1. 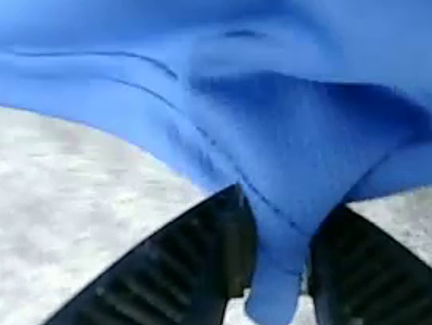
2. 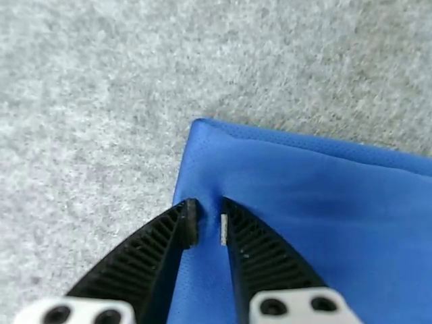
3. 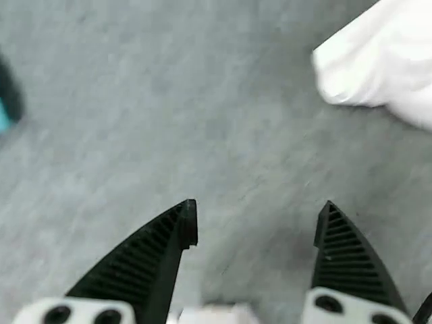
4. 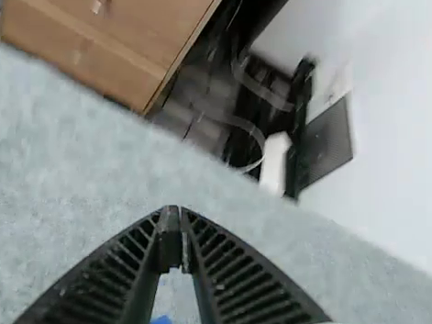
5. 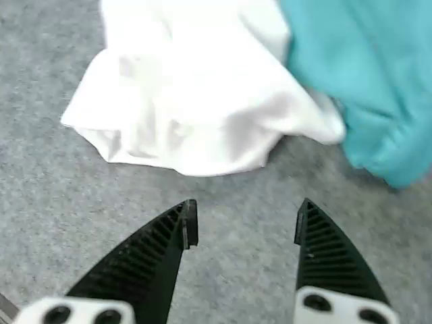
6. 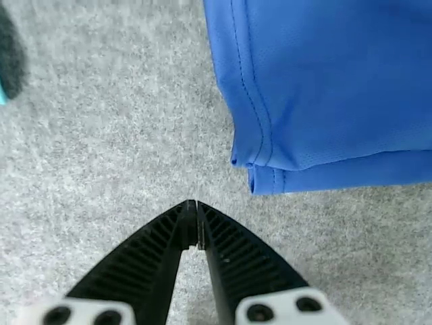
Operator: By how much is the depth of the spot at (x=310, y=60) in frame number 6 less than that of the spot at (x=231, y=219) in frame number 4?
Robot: 347 millimeters
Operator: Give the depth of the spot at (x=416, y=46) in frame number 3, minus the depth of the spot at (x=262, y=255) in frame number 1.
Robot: 53 millimeters
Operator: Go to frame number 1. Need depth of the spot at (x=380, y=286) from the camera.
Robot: 102 millimeters
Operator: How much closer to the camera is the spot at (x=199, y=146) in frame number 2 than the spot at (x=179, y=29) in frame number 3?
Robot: 72 millimeters
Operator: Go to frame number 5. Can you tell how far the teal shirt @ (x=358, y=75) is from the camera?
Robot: 155 millimeters
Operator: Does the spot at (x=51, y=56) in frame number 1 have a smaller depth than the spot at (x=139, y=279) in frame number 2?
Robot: nope
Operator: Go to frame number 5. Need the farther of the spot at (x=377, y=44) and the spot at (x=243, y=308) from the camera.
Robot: the spot at (x=243, y=308)
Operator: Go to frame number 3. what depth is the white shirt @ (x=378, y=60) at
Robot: 188 millimeters
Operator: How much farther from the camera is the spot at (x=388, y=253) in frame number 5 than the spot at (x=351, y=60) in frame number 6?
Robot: 47 millimeters
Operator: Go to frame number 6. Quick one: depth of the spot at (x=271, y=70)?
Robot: 153 millimeters
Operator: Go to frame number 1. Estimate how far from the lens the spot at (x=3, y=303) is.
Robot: 195 millimeters
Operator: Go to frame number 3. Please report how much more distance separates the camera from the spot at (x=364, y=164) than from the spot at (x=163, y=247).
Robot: 104 millimeters
